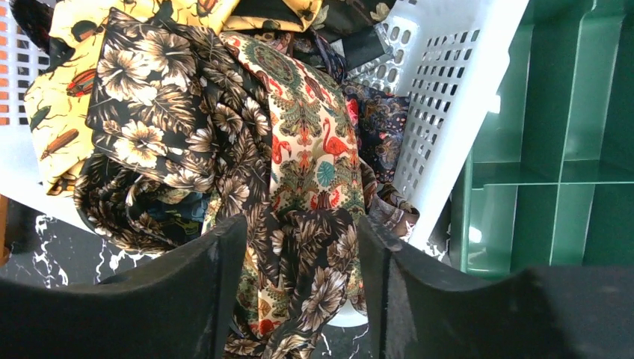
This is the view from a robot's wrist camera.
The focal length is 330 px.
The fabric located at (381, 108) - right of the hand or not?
Yep
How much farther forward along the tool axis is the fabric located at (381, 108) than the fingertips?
Roughly 11.0 cm.
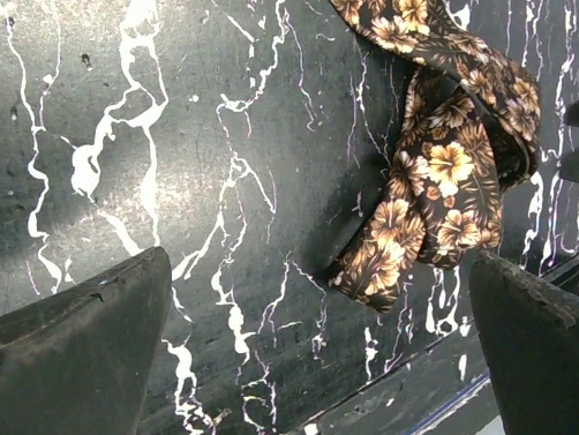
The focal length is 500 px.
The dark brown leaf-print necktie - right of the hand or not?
Yep
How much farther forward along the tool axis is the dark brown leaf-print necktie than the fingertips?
Roughly 12.3 cm.
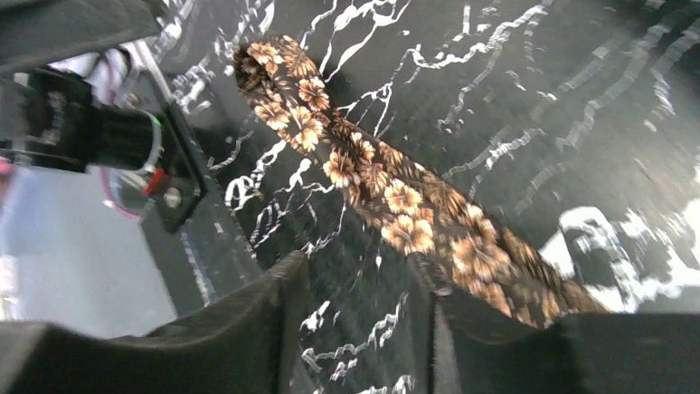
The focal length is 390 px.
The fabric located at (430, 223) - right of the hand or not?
Yep
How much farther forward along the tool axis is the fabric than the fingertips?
Roughly 6.0 cm.
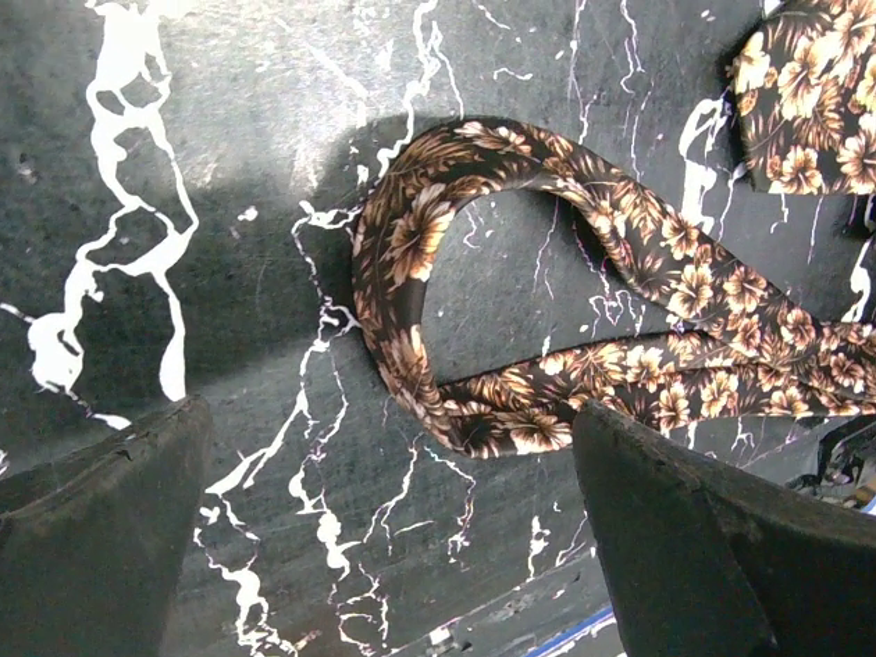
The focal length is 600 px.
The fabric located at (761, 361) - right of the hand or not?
Yep
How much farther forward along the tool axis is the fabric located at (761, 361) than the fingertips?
Roughly 9.2 cm.
